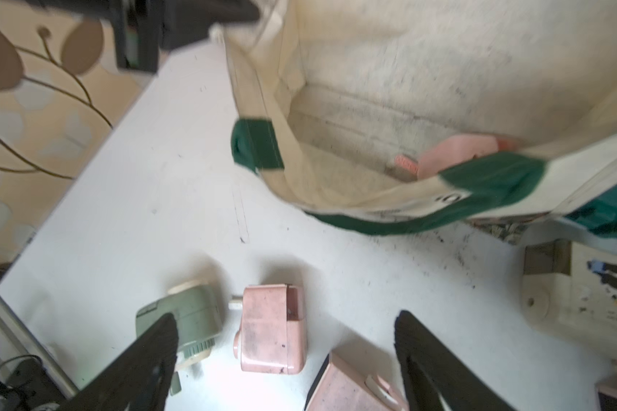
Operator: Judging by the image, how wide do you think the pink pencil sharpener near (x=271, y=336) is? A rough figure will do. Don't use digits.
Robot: Seven centimetres
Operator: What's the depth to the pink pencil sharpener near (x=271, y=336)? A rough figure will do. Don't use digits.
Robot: Twenty-five centimetres
